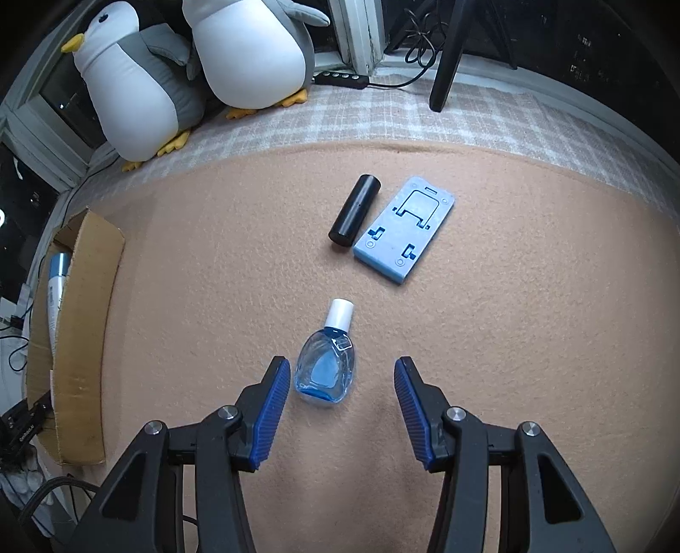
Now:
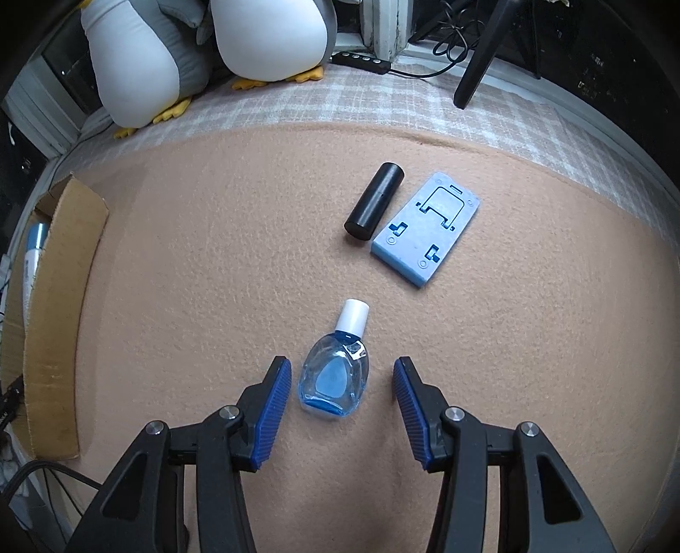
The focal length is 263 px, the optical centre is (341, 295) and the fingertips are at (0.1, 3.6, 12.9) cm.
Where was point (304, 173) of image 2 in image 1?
[294, 193]
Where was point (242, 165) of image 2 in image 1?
[240, 190]
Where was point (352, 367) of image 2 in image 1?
[339, 357]
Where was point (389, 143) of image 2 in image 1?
[369, 156]
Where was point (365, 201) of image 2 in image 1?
[345, 212]
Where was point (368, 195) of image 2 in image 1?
[347, 207]
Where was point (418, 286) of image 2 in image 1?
[398, 282]
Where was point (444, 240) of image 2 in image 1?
[420, 239]
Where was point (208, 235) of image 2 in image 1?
[215, 254]
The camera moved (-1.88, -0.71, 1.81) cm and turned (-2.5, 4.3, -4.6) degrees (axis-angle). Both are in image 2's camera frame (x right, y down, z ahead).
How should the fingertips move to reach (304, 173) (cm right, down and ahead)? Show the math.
Same point in image 1: (294, 193)
Lens distortion: small
Without the rotation = (294, 193) rotated by (2.5, -4.3, 4.6) degrees = (281, 173)
Disparity in x = 281 - 304 = -23 px
Pixels from centre = 281 - 341 = -60 px
Depth = (focal length · move right - pixels from centre · move ahead) / disparity = (263 · (-1.88) - (-60) · 1.81) / (-23) = (-494.44 - (-108.6)) / (-23) = -385.84 / (-23) = 16.8 cm
Right of the camera ≈ -2.5 cm
Down from the camera ≈ -8.5 cm
Offset = (right, down, depth) - fingertips = (-2.5, -8.5, 16.8) - (0.1, 3.6, 12.9) = (-2.6, -12.1, 3.9) cm
If I closed now, would that point be between the fingertips? no
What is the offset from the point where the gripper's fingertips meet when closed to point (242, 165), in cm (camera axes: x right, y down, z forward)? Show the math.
Same point in image 1: (240, 190)
Lens distortion: too large to triangulate
Depth by eye ≈ 17.4 cm
Right of the camera ≈ -7.6 cm
Down from the camera ≈ -10.0 cm
Offset = (right, down, depth) - fingertips = (-7.6, -10.0, 17.4) - (0.1, 3.6, 12.9) = (-7.7, -13.6, 4.5) cm
If I closed now, would that point be between the fingertips? no
